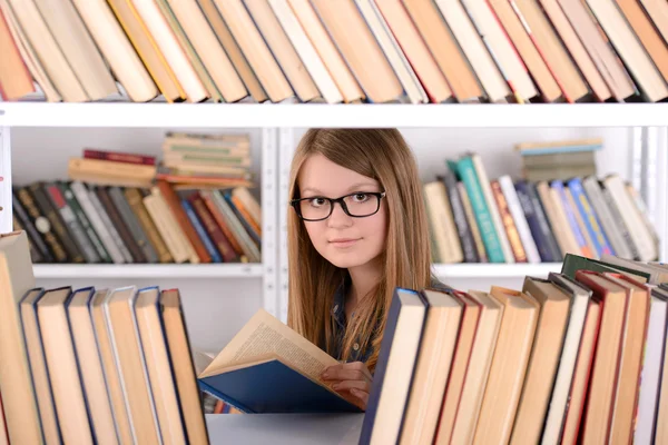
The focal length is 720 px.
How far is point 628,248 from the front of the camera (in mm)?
2432

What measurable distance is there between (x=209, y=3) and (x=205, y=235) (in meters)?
1.73

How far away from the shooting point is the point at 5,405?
76cm

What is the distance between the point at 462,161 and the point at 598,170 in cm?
71

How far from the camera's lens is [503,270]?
2.41m

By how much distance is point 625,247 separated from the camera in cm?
243

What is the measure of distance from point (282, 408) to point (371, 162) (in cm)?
47

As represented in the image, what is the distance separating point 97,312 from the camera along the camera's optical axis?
75 centimetres

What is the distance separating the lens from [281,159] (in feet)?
8.19

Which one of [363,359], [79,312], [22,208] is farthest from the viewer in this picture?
[22,208]

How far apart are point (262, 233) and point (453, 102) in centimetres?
170

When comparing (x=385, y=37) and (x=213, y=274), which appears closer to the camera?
(x=385, y=37)

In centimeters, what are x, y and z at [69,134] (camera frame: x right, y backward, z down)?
(-100, -271, -33)

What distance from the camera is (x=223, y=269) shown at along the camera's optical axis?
247cm

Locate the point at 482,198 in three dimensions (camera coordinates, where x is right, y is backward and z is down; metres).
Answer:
(0.50, -2.39, -0.08)

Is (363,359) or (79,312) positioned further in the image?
(363,359)

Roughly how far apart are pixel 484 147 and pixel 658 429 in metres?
2.08

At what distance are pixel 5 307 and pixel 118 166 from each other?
1764mm

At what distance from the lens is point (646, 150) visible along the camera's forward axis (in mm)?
2723

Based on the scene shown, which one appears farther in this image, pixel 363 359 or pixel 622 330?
pixel 363 359

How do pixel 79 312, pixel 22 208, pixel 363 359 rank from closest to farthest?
pixel 79 312, pixel 363 359, pixel 22 208

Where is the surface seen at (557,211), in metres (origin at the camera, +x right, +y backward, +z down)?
(0.76, -2.44, -0.04)

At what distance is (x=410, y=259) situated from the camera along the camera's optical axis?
1363 millimetres
